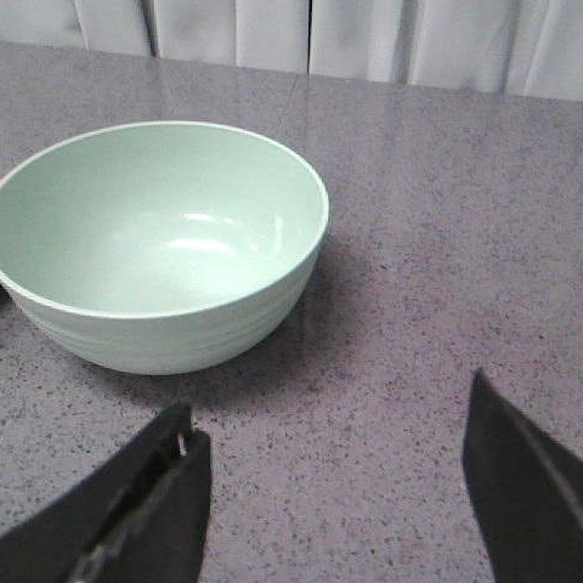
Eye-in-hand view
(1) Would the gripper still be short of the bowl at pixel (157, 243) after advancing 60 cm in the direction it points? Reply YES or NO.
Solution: NO.
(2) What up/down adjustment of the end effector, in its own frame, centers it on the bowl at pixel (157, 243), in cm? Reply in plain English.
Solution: It's 6.3 cm down in the gripper's frame.
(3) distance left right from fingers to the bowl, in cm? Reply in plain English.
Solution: 12.8 cm to the left, more or less.
